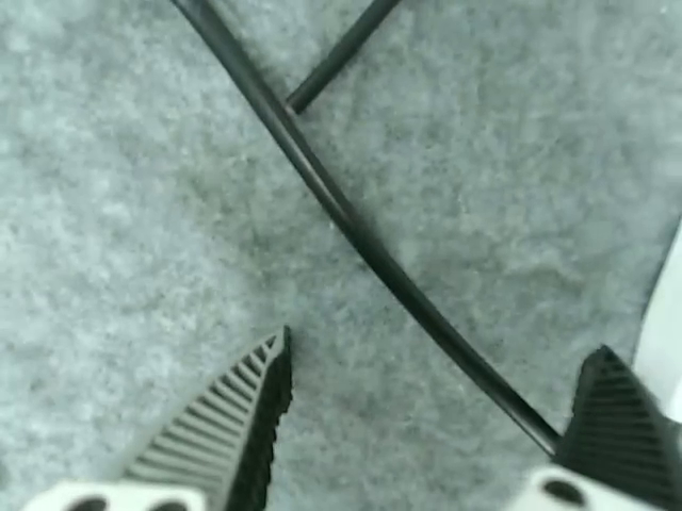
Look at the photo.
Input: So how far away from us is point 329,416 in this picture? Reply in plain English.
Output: The depth is 12.6 cm.
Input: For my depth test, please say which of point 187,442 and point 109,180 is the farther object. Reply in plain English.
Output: Point 109,180, it's more distant.
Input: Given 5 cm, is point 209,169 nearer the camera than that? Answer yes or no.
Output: no
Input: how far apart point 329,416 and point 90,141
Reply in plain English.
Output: roughly 8.7 cm
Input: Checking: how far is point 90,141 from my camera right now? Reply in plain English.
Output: Approximately 10.3 cm.
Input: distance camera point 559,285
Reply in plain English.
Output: I'd say 12.1 cm.
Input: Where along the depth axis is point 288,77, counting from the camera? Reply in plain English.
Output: Approximately 10.3 cm.
